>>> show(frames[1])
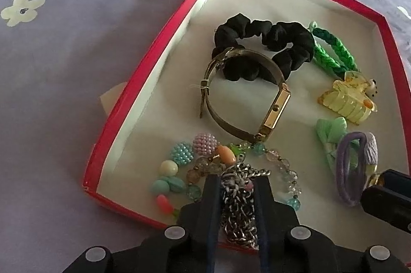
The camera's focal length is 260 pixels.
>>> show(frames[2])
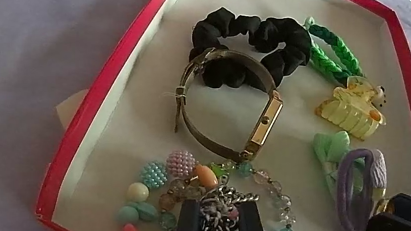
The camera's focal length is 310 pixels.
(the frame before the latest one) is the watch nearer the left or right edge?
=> Right
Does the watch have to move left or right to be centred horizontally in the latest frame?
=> Left
